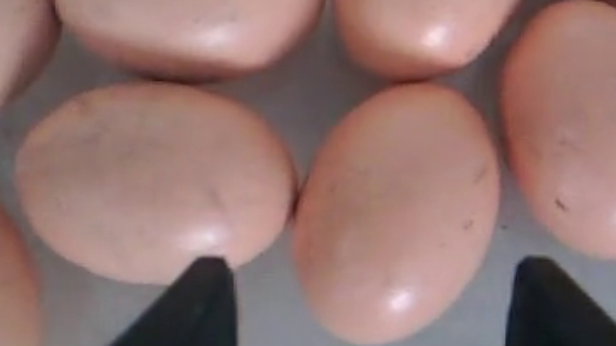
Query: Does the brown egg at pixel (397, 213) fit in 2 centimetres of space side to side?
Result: No
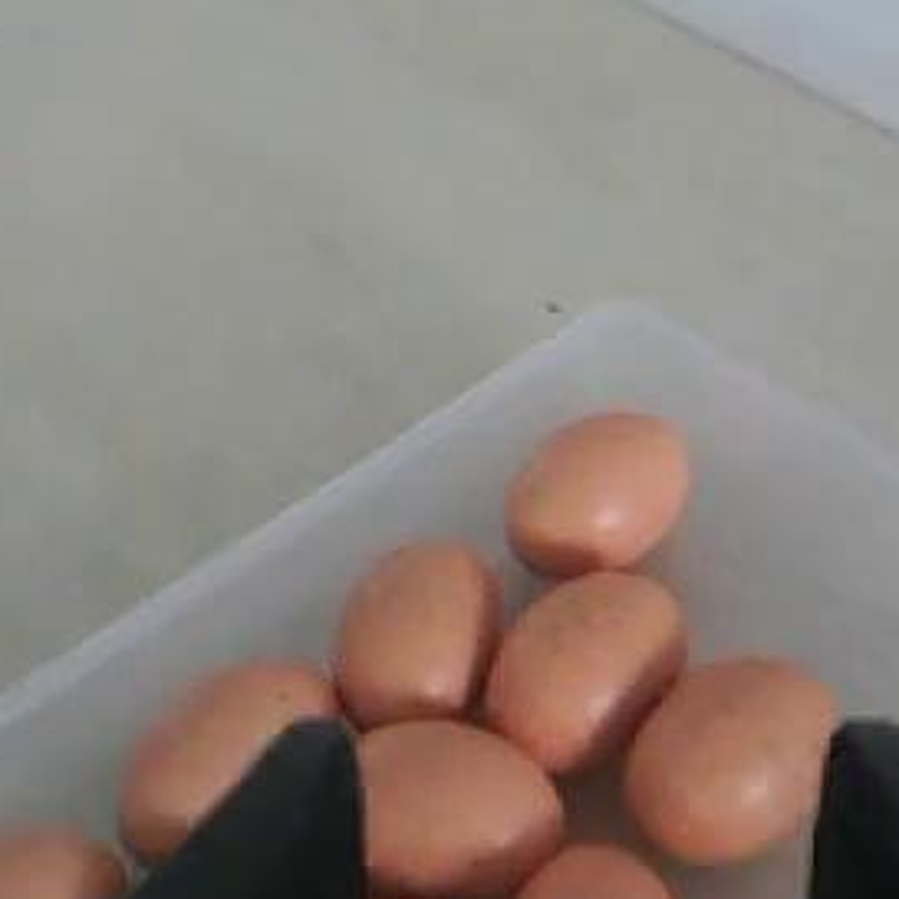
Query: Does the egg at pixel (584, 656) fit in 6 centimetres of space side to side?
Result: Yes
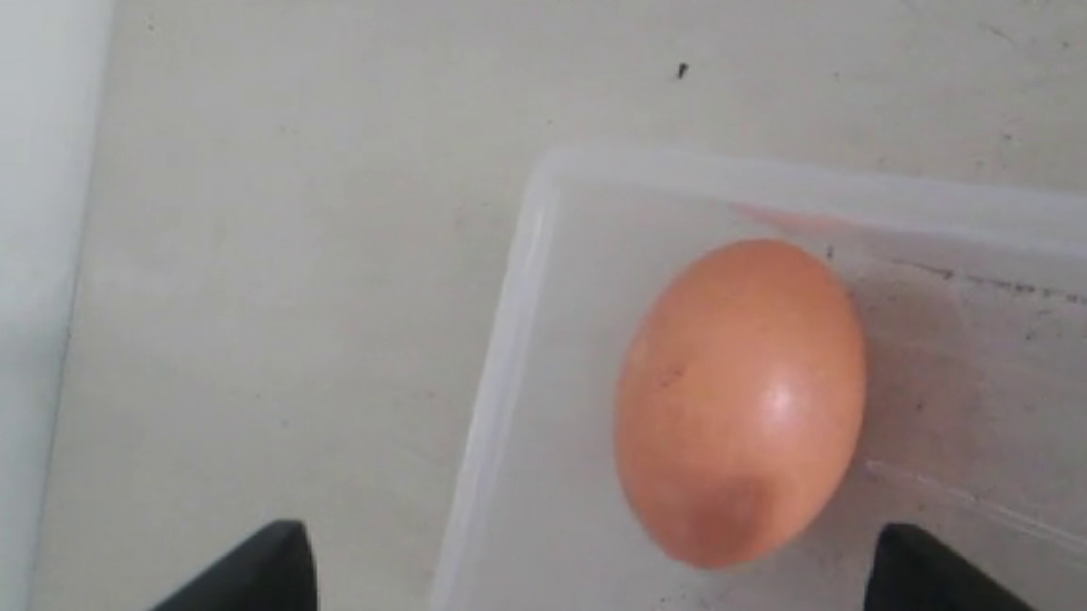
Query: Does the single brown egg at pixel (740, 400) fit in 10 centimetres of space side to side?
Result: Yes
